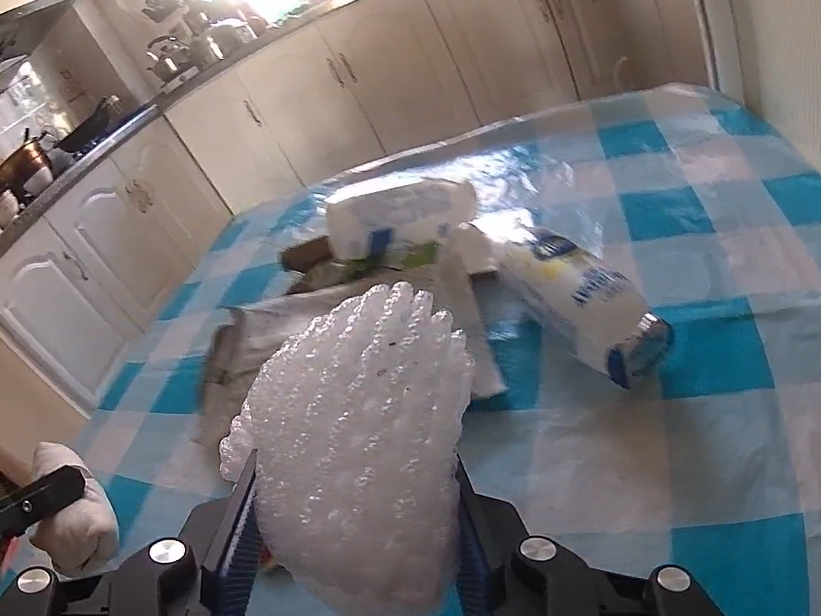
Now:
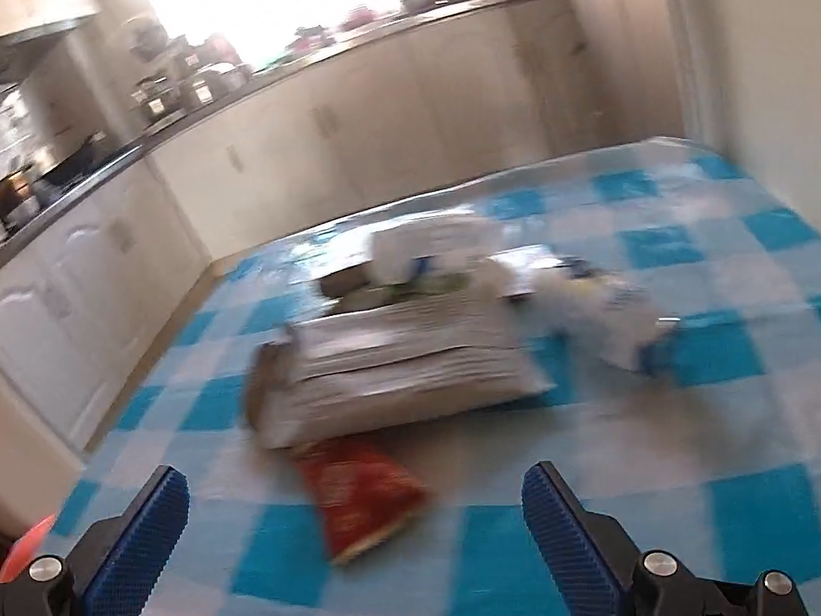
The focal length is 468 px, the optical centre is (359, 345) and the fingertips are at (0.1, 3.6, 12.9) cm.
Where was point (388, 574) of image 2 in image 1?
[307, 589]
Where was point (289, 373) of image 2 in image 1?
[230, 364]
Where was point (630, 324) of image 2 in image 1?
[600, 321]
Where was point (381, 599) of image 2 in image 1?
[296, 615]
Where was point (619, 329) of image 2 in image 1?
[588, 326]
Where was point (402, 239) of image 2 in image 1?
[355, 211]
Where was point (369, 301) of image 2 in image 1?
[329, 278]
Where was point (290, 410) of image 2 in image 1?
[227, 404]
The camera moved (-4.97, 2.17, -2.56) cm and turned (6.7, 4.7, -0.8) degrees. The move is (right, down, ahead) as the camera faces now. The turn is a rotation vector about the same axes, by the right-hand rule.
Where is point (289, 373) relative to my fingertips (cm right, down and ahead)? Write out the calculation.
In image 1: (230, 364)
Lens distortion: small
Corrected for the turn = (230, 364) rotated by (-6.7, -4.7, 0.8) degrees = (185, 418)
Disparity in x = 185 − 289 = -104 px
Pixels from centre = 185 − 359 = -174 px
Depth = (focal length × move right − pixels from centre × move ahead) ÷ disparity = (468 × (-4.97) − (-174) × (-2.56)) ÷ (-104) = (-2325.96 − 445.44) ÷ (-104) = -2771.4 ÷ (-104) = 26.6 cm
Right of the camera = (x − centre x) × depth ÷ focal length = (289 − 359) × 26.6 ÷ 468 = -4.0 cm
Down from the camera = (y − centre y) × depth ÷ focal length = (373 − 345) × 26.6 ÷ 468 = 1.6 cm
Offset = (right, down, depth) − fingertips = (-4.0, 1.6, 26.6) − (0.1, 3.6, 12.9) = (-4.1, -2.0, 13.7) cm
If I closed now, would that point be between the fingertips? no
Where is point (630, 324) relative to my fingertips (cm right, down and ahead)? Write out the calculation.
In image 1: (600, 321)
Lens distortion: too large to triangulate
Depth ≈ 19.7 cm
Right of the camera ≈ 13.0 cm
Down from the camera ≈ -1.0 cm
Offset = (right, down, depth) − fingertips = (13.0, -1.0, 19.7) − (0.1, 3.6, 12.9) = (12.9, -4.6, 6.8) cm
If I closed now, would that point be between the fingertips? no
